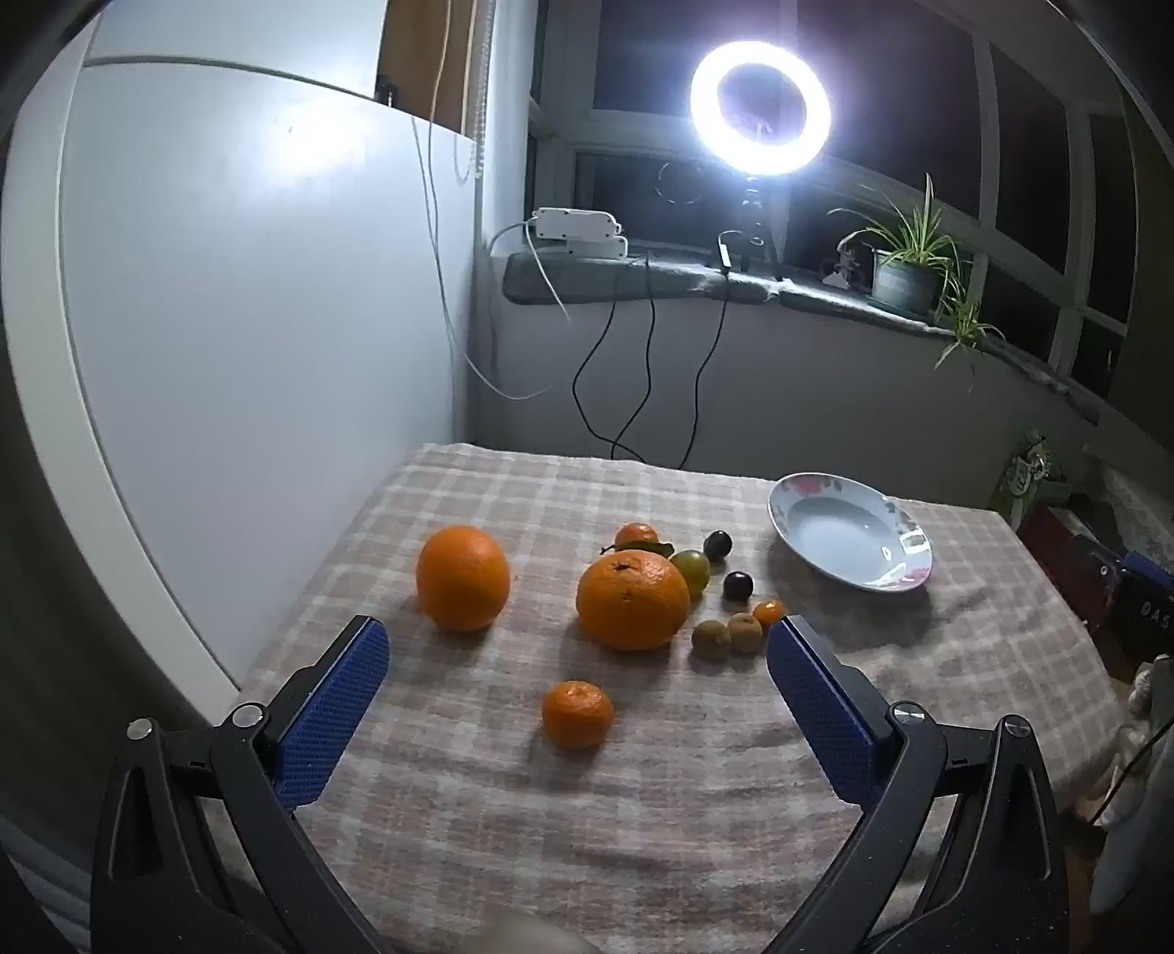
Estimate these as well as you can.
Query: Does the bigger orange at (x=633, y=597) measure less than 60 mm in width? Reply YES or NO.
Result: NO
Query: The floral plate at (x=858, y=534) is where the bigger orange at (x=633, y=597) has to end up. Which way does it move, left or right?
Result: Right
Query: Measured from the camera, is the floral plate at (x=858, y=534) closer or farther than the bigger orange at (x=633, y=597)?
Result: Farther
